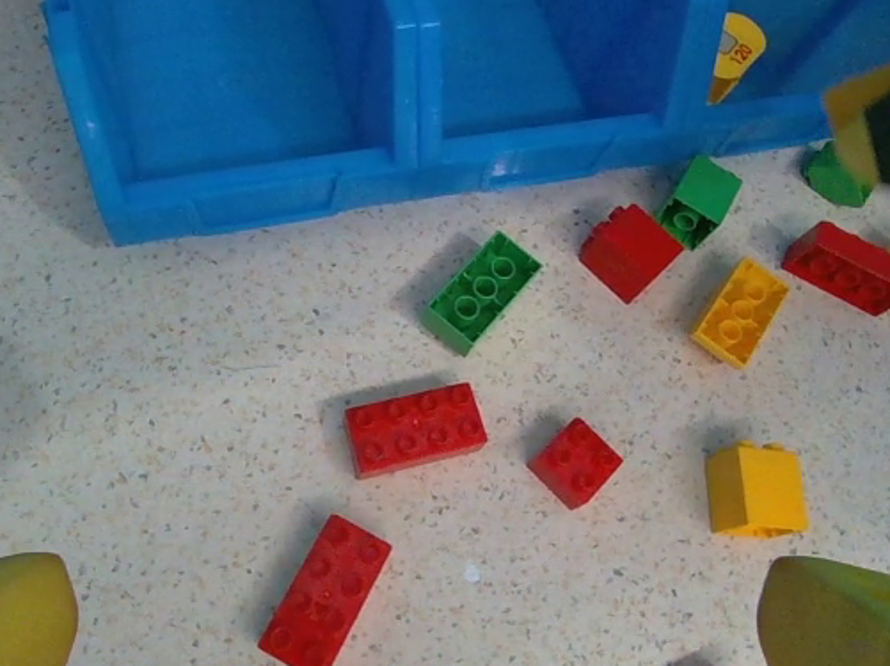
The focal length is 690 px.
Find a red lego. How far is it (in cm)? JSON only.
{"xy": [325, 597], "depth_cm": 29.6}
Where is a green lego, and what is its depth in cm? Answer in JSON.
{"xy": [468, 306], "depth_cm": 36.0}
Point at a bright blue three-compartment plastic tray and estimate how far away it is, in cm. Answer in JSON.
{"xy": [267, 70], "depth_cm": 42.3}
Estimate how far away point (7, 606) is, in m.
0.080
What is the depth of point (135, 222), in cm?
32.2
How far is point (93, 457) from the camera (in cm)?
32.3
